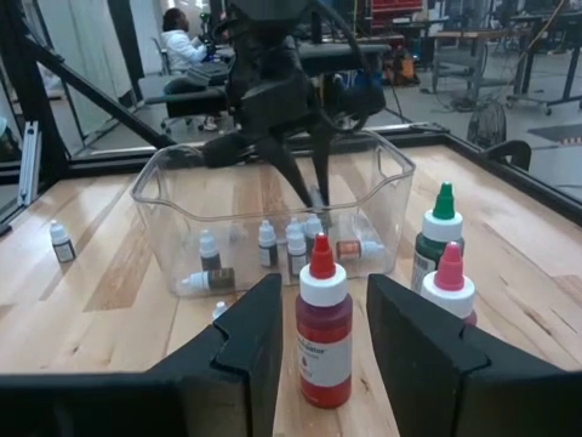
> Suppose the image is rotated so its left edge becomes the top edge. Would the red bottle @ (x=323, y=322) be above or below the pink bottle @ (x=449, y=283)?
A: below
B: above
B
> From the camera's perspective, is 'to the right of the red bottle @ (x=323, y=322)' a wrong description of where the pink bottle @ (x=449, y=283) is?
A: no
B: yes
A
